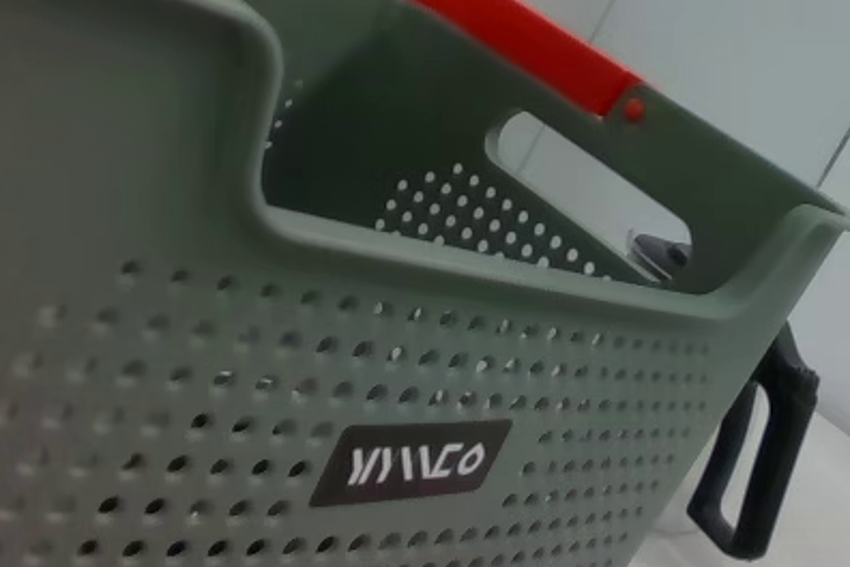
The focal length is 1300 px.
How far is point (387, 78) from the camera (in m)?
0.55
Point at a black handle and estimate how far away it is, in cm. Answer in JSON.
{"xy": [784, 379], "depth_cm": 57.3}
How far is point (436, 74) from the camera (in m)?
0.55
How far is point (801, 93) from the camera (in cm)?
89.3
